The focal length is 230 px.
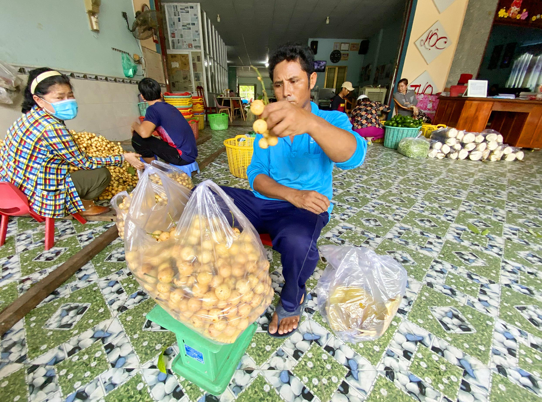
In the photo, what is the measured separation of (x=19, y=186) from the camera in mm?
1601

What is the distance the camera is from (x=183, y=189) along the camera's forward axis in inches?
51.5

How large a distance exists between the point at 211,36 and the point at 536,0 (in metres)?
8.65

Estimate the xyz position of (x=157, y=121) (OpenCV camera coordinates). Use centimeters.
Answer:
(-117, -82, 240)

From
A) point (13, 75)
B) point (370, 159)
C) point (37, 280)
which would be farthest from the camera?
point (370, 159)

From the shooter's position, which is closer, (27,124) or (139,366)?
(139,366)

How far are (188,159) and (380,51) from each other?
936 cm

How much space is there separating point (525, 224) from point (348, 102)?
8.23 metres

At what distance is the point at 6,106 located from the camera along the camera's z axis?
217cm

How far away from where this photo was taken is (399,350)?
3.38 ft

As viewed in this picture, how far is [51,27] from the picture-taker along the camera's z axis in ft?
8.47

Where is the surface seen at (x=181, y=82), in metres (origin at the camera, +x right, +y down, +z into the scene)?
(-2.68, -3.57, 7.00)

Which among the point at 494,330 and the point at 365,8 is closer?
the point at 494,330

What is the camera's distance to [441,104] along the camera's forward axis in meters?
5.30

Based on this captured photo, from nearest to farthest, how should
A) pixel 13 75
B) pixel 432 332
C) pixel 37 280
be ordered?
pixel 432 332
pixel 37 280
pixel 13 75

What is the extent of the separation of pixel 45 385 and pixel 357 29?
11.3 m

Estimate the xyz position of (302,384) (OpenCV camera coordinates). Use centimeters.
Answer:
(12, 71, 90)

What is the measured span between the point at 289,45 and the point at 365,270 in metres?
1.20

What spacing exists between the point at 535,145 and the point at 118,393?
24.3ft

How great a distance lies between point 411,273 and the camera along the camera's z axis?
4.86ft

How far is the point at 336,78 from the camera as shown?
10.4 m

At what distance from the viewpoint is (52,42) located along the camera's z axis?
2613 millimetres
